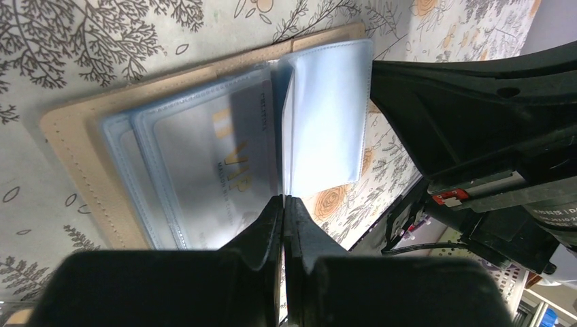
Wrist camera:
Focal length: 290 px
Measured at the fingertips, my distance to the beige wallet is 95 mm.
